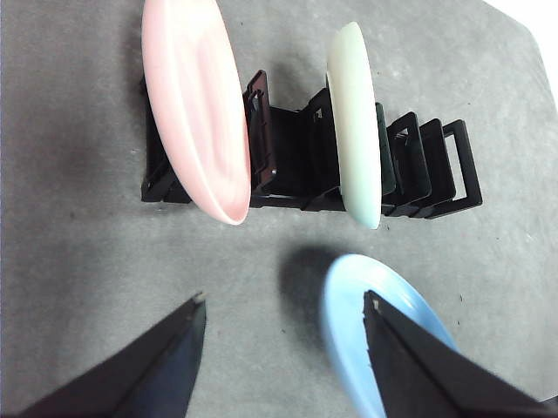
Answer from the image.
Prompt: Sorting the image centre and the pink plate @ column 194, row 91 by x descending, which comes first, the centre or the object?
Response: the centre

Prompt: If this picture were projected onto a screen, which side would the pink plate @ column 194, row 91 be on for the audience in front: left or right?
Response: left

